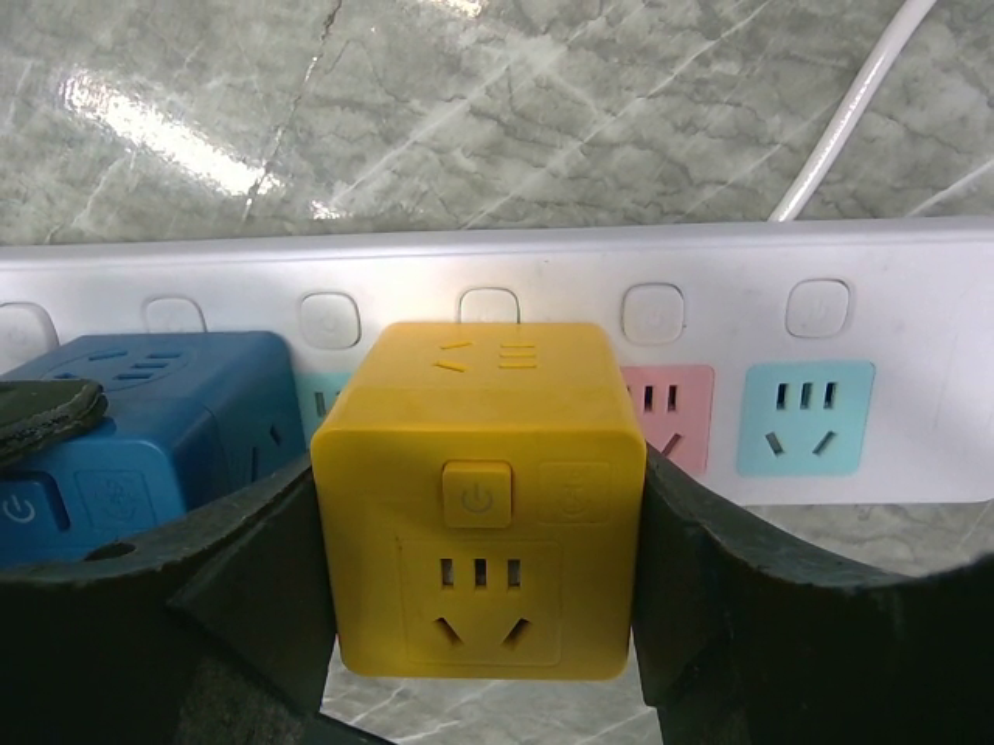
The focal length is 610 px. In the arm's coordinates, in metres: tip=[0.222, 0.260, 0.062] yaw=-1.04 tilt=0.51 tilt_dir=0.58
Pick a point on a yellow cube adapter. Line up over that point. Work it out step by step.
Yellow cube adapter: pixel (477, 453)
Spot straight below the gripper: (486, 444)
Gap right in the picture: about 0.000 m
Gap up in the picture: about 0.018 m
Picture right, in the arm's axes = (cos(yaw), sin(yaw)) = (cos(-1.04), sin(-1.04)) = (0.506, -0.862)
Picture up, in the arm's axes = (-sin(yaw), cos(yaw)) = (0.862, 0.506)
Move = gap right * picture right + gap up * picture up = 0.000 * (0.506, -0.862) + 0.018 * (0.862, 0.506) = (0.016, 0.009) m
Goal = tip + move = (0.222, 0.260) + (0.016, 0.009) = (0.238, 0.269) m
Length of the move = sqrt(0.016^2 + 0.009^2) = 0.018 m
Lined up before the move (within 0.02 m)? 0.018 < 0.02, so yes
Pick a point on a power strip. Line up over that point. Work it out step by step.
Power strip: pixel (889, 298)
Spot straight below the gripper: (486, 444)
Gap right in the picture: about 0.101 m
Gap up in the picture: about 0.032 m
Picture right, in the arm's axes = (cos(yaw), sin(yaw)) = (cos(-1.04), sin(-1.04)) = (0.506, -0.862)
Picture up, in the arm's axes = (-sin(yaw), cos(yaw)) = (0.862, 0.506)
Move = gap right * picture right + gap up * picture up = 0.101 * (0.506, -0.862) + 0.032 * (0.862, 0.506) = (0.079, -0.071) m
Goal = tip + move = (0.222, 0.260) + (0.079, -0.071) = (0.301, 0.189) m
Length of the move = sqrt(0.079^2 + (-0.071)^2) = 0.106 m
Lined up before the move (within 0.02 m)? 0.106 >= 0.02, so no
